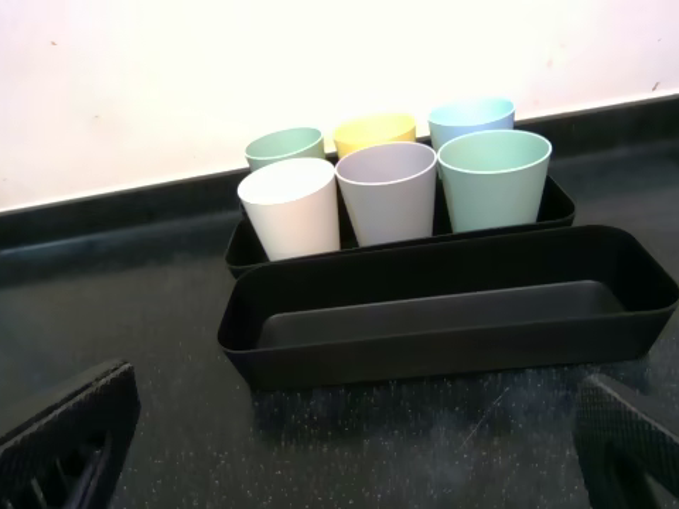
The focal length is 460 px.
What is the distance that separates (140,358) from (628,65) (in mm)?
520

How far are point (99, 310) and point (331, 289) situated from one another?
0.21m

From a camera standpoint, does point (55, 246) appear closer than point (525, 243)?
No

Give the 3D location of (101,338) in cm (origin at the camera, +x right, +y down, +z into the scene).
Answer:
(-19.2, 6.8, 36.3)

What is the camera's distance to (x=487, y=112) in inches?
16.59

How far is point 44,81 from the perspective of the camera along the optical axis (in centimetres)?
44.8

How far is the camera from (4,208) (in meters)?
0.52

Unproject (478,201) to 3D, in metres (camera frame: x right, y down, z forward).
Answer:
(0.099, -0.038, 0.327)

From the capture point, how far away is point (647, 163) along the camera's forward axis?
0.45 metres

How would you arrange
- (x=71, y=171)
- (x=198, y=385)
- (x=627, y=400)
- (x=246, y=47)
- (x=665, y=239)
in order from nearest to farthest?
(x=627, y=400), (x=198, y=385), (x=665, y=239), (x=246, y=47), (x=71, y=171)

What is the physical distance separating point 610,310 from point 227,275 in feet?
0.98

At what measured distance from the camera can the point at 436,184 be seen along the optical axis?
35.8 centimetres

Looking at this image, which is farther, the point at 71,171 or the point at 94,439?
the point at 71,171

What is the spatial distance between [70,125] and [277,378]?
1.236 feet

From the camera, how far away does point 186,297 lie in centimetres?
39.1

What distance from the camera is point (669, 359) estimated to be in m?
0.26

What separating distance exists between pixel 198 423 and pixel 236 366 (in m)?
0.04

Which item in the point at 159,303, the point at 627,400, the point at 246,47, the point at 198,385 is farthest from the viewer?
the point at 246,47

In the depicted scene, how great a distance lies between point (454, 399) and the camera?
259 millimetres

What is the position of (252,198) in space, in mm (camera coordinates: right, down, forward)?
(-68, -44, 360)

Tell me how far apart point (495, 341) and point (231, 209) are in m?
0.34

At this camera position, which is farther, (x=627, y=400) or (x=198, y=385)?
(x=198, y=385)

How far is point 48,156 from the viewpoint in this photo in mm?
489
